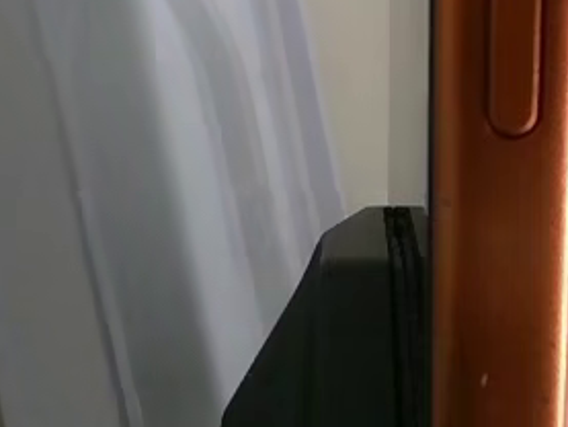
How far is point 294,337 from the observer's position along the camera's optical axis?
0.234 ft

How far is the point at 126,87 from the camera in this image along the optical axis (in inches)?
6.72

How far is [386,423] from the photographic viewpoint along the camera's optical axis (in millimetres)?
65

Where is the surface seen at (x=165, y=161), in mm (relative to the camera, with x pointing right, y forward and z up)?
(-26, 179, 12)

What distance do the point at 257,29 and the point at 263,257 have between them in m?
0.067

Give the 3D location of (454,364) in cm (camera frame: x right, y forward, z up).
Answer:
(1.2, 5.6, -1.0)

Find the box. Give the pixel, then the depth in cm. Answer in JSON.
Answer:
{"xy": [148, 179], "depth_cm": 17.2}

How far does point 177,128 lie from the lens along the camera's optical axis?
0.185 m

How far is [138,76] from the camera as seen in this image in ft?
0.575

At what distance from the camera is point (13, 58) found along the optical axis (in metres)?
0.128

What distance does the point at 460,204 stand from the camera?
0.055 metres

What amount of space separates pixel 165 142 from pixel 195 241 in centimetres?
2.3

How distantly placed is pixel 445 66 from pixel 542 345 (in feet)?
0.066

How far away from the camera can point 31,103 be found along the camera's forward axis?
0.128 meters
